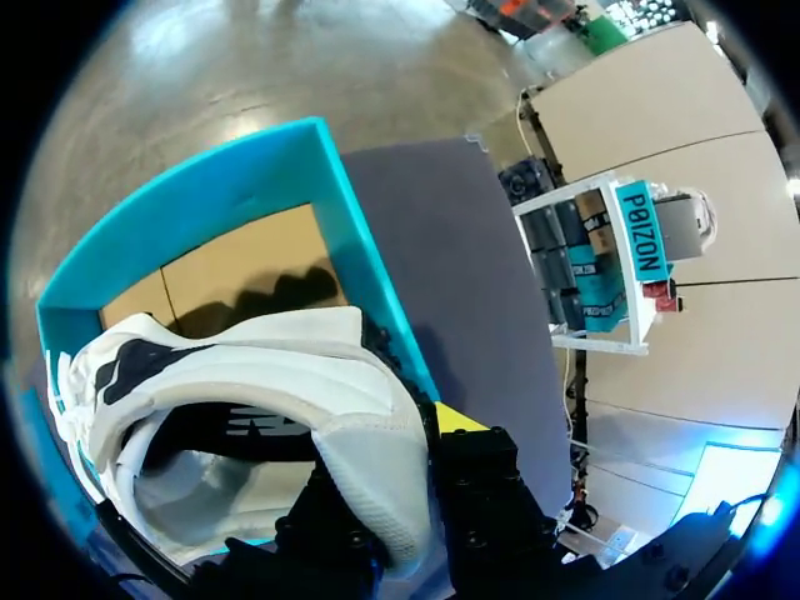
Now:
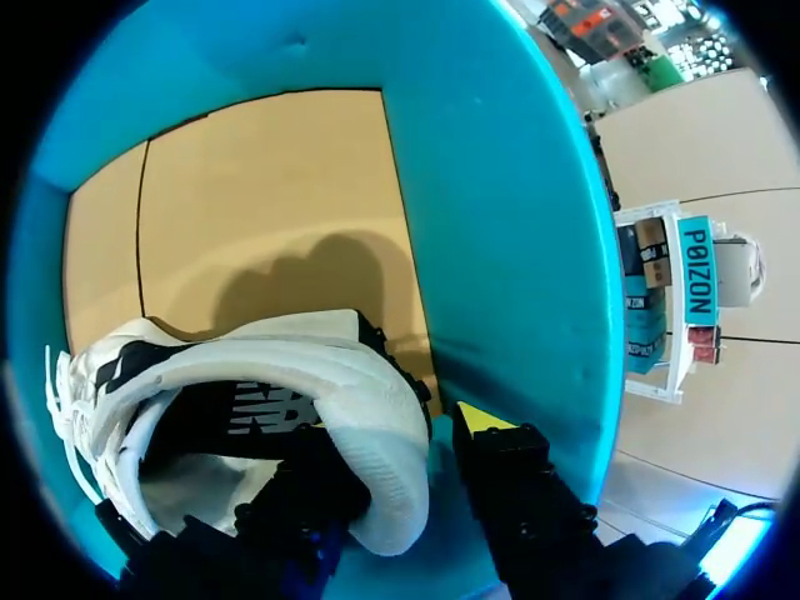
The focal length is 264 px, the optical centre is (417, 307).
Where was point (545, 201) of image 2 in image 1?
[385, 315]
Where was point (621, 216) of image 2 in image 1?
[560, 194]
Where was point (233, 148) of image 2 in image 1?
[229, 269]
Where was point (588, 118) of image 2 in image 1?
[524, 95]
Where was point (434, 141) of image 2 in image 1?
[345, 263]
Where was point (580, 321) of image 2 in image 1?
[407, 360]
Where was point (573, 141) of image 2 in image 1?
[386, 297]
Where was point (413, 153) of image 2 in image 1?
[338, 261]
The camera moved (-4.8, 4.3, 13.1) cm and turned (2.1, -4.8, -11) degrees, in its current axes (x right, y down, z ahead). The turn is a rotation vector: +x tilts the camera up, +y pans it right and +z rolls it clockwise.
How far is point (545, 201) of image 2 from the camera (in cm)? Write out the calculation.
In image 1: (385, 315)
Lens distortion: too large to triangulate
Depth by eye: about 7.0 cm
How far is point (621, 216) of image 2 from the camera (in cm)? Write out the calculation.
In image 1: (560, 194)
Lens distortion: too large to triangulate
Depth by eye: about 82.9 cm
